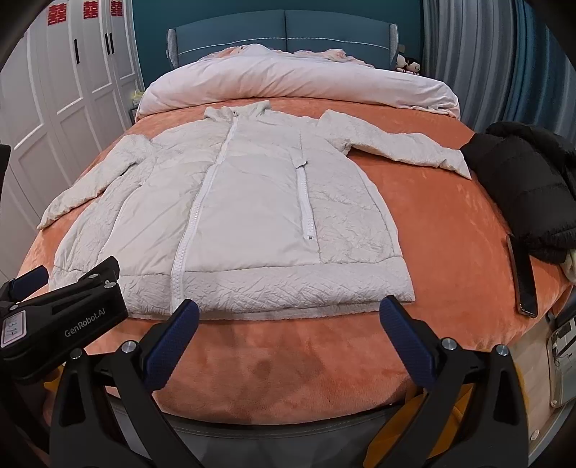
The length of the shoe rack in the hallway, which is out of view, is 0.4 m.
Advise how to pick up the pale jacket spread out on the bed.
Grip it gently by both shoulders and lift slowly so that it doesn't bunch up or snag.

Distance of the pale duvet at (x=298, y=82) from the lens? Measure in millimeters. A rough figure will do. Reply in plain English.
Its depth is about 796 mm.

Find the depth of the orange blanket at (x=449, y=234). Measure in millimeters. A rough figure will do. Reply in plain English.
About 257 mm.

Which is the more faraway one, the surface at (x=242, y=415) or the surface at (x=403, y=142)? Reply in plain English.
The surface at (x=403, y=142) is the more distant one.

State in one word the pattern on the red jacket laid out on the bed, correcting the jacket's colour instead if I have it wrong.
White

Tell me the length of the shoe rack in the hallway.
The shoe rack in the hallway is 0.4 m long.

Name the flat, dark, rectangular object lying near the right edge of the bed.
A smartphone

